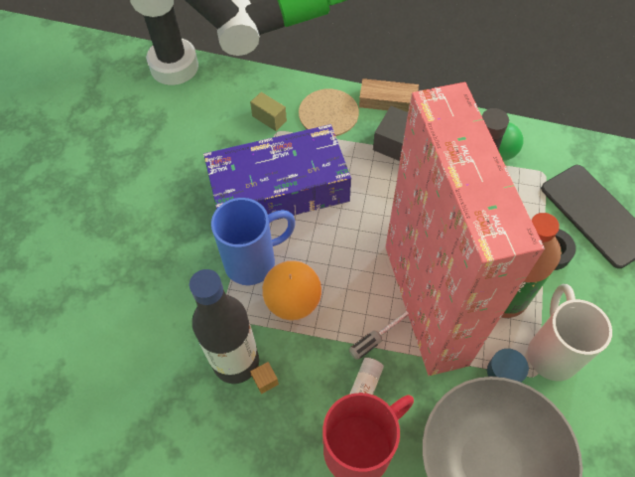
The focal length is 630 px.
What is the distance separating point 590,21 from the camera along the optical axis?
7.724 feet

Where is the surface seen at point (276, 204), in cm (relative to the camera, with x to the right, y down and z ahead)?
(-5.7, -4.7, 86.0)

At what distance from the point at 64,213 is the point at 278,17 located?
16.84 inches

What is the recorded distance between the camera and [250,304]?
0.833 meters

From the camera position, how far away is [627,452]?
2.416 feet

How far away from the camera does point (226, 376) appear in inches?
29.71

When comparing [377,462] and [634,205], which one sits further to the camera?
[634,205]

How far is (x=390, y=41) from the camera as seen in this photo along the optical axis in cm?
231.7

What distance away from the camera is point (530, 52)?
89.82 inches

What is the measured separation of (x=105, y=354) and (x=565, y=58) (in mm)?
2033

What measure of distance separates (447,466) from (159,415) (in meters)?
0.349

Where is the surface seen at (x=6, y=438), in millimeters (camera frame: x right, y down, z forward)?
(-374, 240, 753)

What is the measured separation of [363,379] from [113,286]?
0.360 metres

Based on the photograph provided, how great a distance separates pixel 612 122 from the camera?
2.118 meters

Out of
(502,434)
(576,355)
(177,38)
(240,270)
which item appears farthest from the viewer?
(177,38)

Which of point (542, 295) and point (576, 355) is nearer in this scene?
point (576, 355)

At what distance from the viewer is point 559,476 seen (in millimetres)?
702
